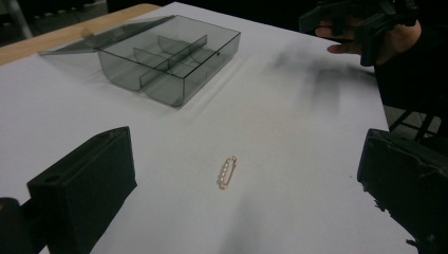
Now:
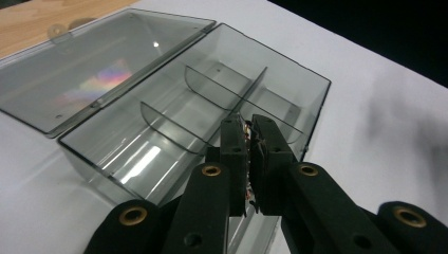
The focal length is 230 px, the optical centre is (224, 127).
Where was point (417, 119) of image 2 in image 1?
[314, 59]
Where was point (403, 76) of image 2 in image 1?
[310, 41]
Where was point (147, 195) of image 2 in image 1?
[139, 85]
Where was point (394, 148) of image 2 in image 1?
[292, 70]
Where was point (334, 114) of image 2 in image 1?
[254, 58]
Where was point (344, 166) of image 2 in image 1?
[256, 77]
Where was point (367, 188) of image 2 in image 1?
[268, 84]
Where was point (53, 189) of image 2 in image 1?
[93, 85]
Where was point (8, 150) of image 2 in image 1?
[71, 74]
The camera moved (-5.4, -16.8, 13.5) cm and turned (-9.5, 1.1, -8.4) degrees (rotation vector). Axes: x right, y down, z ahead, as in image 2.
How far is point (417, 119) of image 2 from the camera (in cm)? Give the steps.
Match in image 1: (314, 59)
Lens distortion: small
Without the rotation = (314, 59) rotated by (9.5, -1.1, 8.4) degrees = (327, 31)
Parallax in x = 327 - 417 = -90 px
Pixels from centre = 327 - 224 = 103 px
Depth = (focal length · move right - pixels from centre · move ahead) / parallax = (230 · (-5.4) - 103 · 13.5) / (-90) = (-1242 - 1390.5) / (-90) = -2632.5 / (-90) = 29.2 cm
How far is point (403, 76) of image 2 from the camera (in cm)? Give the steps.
Match in image 1: (310, 41)
Lens distortion: small
Without the rotation = (310, 41) rotated by (9.5, -1.1, 8.4) degrees = (327, 10)
Parallax in x = 327 - 403 = -76 px
Pixels from centre = 327 - 224 = 103 px
Depth = (focal length · move right - pixels from centre · move ahead) / parallax = (230 · (-5.4) - 103 · 13.5) / (-76) = (-1242 - 1390.5) / (-76) = -2632.5 / (-76) = 34.6 cm
